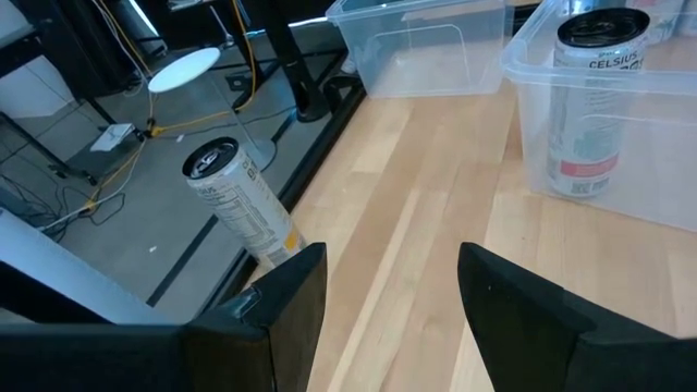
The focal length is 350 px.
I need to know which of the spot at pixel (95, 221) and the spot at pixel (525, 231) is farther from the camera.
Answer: The spot at pixel (95, 221), I'd say.
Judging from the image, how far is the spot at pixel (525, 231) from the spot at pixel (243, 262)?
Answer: They're about 30.0 centimetres apart.
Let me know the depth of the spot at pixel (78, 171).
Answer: Around 272.1 centimetres.
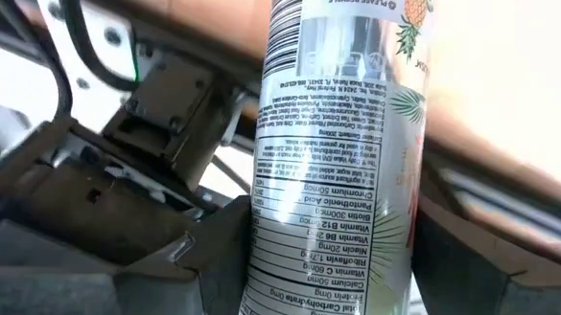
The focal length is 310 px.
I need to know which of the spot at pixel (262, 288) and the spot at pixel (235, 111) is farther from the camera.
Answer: The spot at pixel (235, 111), I'd say.
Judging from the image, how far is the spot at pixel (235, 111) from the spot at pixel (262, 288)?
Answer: They're about 11.1 centimetres apart.
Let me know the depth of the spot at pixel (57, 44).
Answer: Around 18.2 centimetres.
